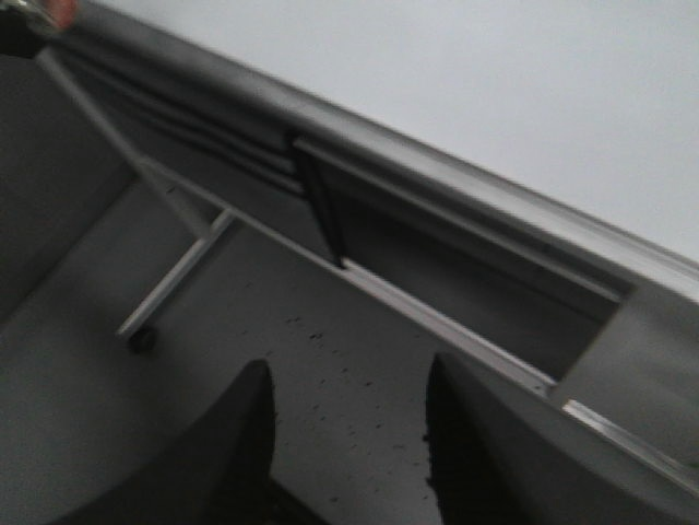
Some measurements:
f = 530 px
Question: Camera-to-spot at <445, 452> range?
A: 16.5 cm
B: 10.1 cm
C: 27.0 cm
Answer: B

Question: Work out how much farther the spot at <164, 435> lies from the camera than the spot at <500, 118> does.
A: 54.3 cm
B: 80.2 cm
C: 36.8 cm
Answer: B

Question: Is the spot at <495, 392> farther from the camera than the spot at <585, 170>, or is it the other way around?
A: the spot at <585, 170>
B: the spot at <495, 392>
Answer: B

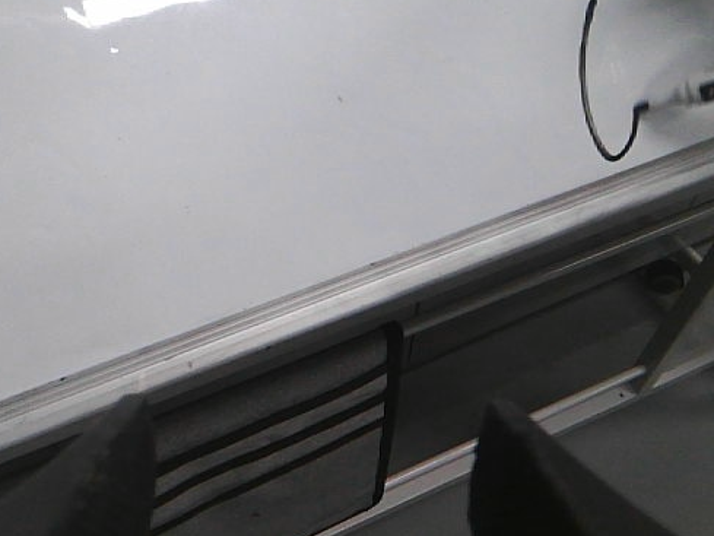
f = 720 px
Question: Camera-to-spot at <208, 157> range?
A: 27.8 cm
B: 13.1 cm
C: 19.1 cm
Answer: A

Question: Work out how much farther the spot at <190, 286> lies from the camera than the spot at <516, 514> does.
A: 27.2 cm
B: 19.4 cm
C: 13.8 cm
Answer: B

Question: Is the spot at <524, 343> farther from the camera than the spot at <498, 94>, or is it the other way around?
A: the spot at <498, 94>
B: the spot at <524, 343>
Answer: B

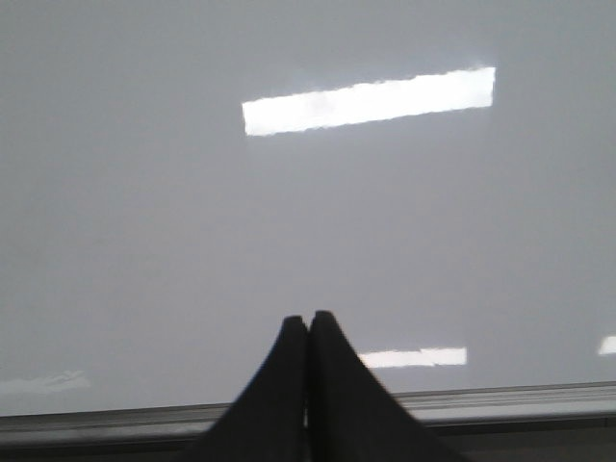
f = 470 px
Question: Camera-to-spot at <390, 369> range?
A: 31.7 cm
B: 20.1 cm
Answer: A

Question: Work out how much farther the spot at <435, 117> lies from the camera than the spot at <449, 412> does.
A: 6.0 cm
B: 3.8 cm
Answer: A

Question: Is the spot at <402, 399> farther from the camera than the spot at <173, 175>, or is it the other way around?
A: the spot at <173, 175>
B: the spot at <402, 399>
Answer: A

